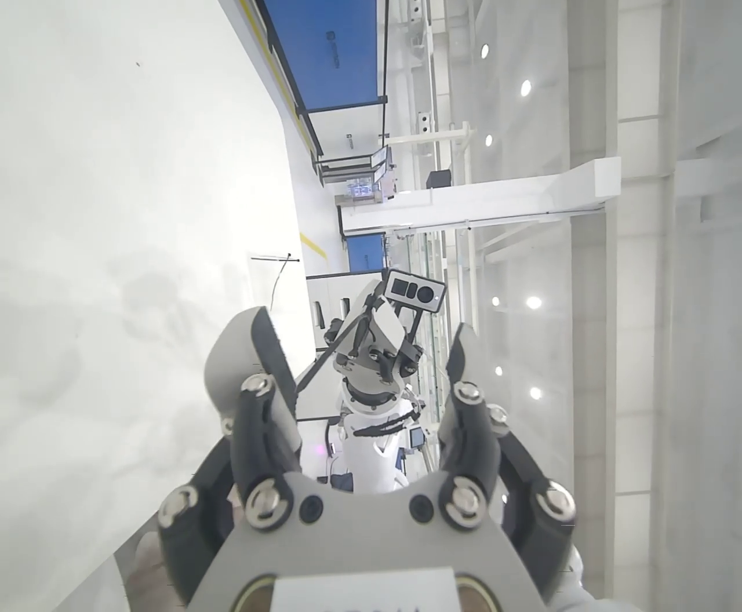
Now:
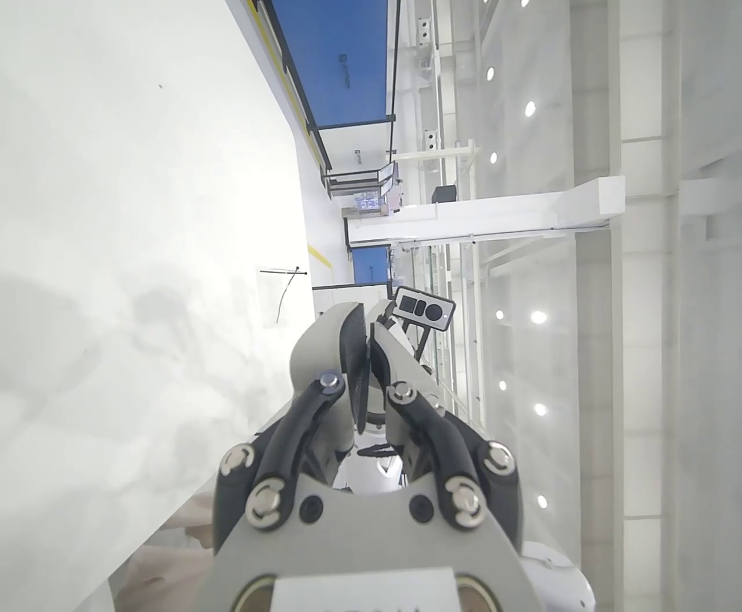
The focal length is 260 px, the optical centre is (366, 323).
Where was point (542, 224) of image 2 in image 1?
[538, 208]
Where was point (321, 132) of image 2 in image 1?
[311, 115]
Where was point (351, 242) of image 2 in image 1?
[345, 231]
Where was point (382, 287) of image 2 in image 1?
[377, 275]
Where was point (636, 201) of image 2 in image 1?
[631, 183]
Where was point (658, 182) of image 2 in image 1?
[654, 163]
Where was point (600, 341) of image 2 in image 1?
[594, 324]
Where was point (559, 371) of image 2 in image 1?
[554, 354]
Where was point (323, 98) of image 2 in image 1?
[312, 79]
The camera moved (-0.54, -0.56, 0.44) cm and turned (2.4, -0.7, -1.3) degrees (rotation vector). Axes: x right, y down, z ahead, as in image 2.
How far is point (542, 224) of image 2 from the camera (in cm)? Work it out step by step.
Same point in image 1: (538, 208)
Lens distortion: small
Without the rotation = (538, 208) rotated by (-2.4, 0.7, 1.3) degrees = (542, 224)
Shift in x = 542 - 542 = 0 px, too small to triangulate
Estimated depth ≈ 332.7 cm
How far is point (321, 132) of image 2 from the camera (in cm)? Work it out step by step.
Same point in image 1: (311, 115)
Lens distortion: small
Without the rotation = (311, 115) rotated by (-2.4, 0.7, 1.3) degrees = (320, 132)
Shift in x = 320 - 321 = -1 px, too small to triangulate
Estimated depth ≈ 277.2 cm
